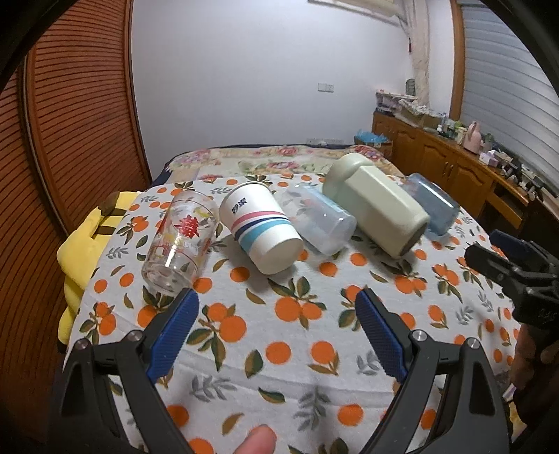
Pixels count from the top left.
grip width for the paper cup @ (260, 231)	5.6 centimetres
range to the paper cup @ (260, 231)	19.8 centimetres
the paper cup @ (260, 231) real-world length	10.2 centimetres
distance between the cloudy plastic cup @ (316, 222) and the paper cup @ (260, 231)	6.5 centimetres
